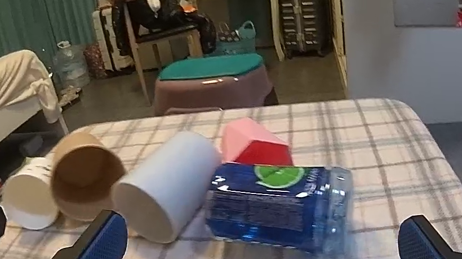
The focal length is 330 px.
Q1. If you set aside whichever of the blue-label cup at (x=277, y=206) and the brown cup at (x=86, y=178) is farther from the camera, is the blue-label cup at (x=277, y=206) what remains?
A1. yes

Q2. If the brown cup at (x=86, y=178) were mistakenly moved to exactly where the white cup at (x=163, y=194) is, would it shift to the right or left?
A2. right

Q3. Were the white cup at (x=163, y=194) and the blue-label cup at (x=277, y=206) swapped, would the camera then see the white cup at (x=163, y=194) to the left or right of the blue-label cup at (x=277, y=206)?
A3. right

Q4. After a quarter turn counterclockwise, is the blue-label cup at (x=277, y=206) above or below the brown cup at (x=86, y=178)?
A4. above

